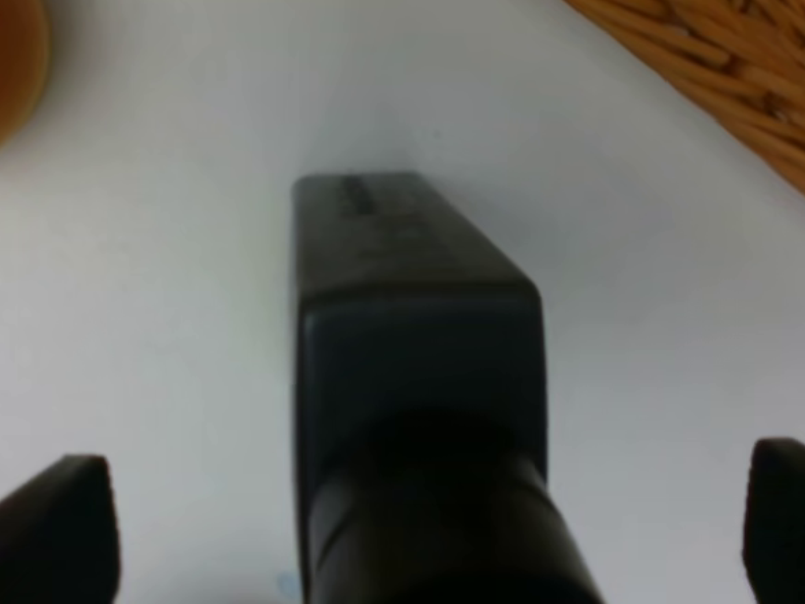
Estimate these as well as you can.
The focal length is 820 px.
Is the tan basket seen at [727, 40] positioned to the left or right of the gripper in this frame? -> It's right for the tan basket.
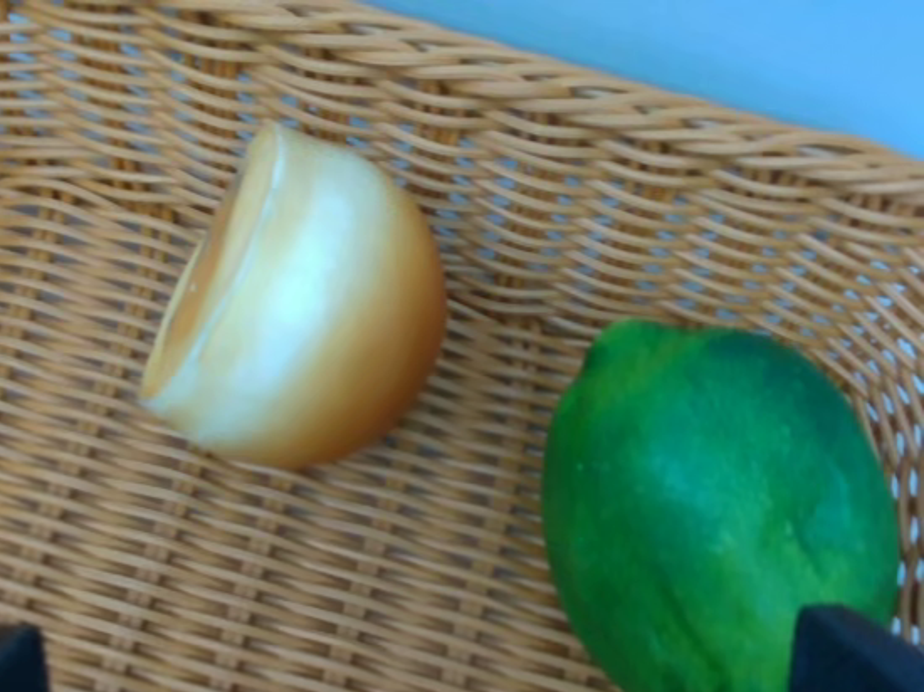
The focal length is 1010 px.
Is the tan basket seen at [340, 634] positioned to the left or right of the gripper in this frame? -> It's left for the tan basket.
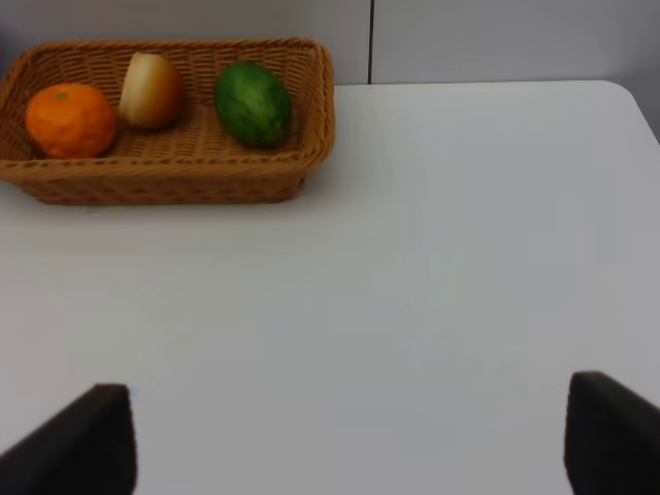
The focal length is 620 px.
Is the tan basket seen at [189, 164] positioned to the left or right of the gripper in this frame? -> It's left for the tan basket.
